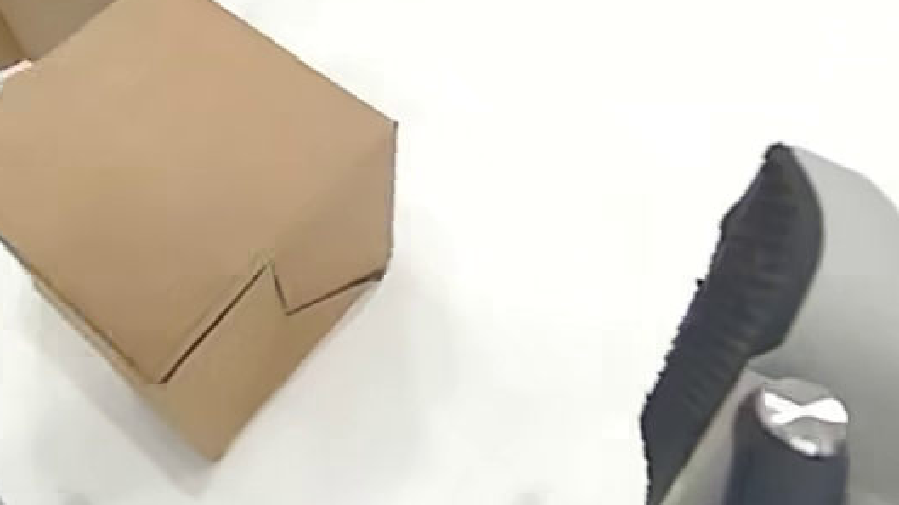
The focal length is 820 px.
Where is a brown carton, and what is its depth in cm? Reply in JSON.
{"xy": [199, 196], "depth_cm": 18.7}
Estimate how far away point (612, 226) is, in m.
0.268
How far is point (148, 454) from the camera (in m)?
0.233
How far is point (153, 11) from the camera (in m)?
0.212
